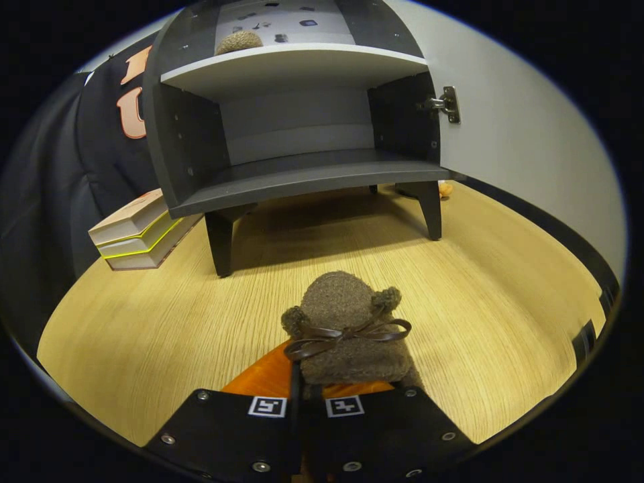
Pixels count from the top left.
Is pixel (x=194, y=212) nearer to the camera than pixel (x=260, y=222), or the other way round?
pixel (x=194, y=212)
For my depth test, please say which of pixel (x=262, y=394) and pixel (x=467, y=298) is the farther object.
pixel (x=467, y=298)
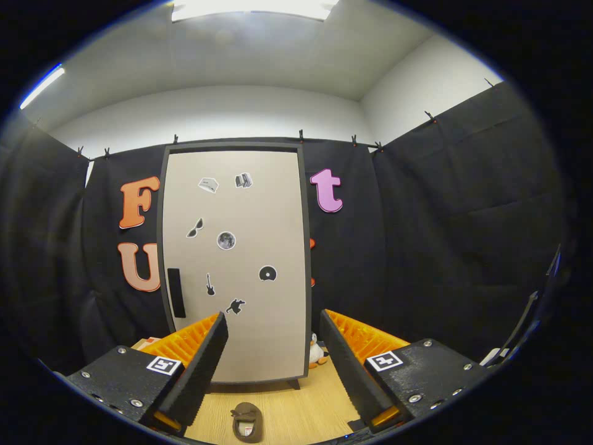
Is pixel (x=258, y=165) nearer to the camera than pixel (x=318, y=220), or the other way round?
pixel (x=258, y=165)
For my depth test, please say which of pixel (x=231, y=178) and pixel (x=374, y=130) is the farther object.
pixel (x=374, y=130)
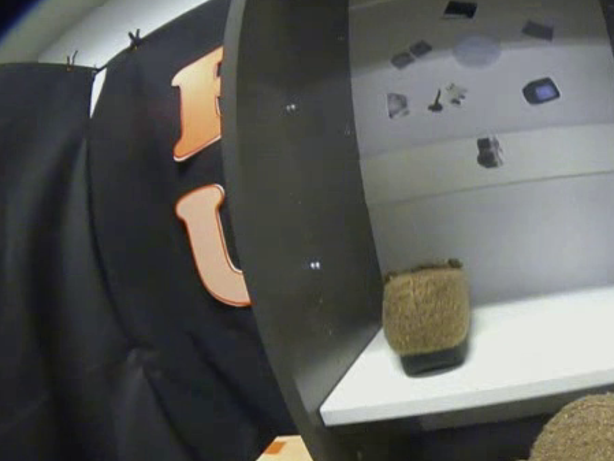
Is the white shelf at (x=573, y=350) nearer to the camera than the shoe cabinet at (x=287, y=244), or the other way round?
the white shelf
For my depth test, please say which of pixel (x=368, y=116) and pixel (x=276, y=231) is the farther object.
pixel (x=368, y=116)
